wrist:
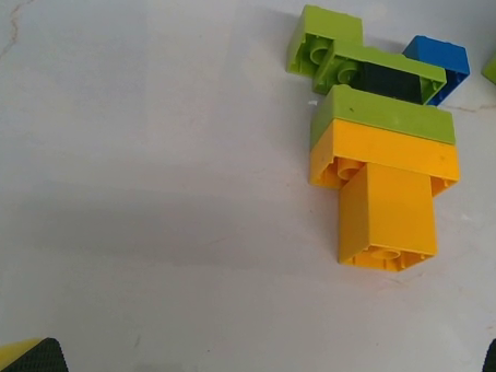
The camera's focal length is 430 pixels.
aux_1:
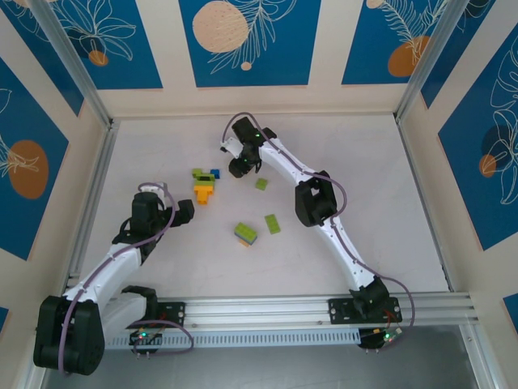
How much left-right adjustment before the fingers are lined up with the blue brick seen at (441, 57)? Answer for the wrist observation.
Right by 9.0 cm

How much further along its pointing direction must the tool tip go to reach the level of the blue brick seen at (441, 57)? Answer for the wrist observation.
Around 16.9 cm

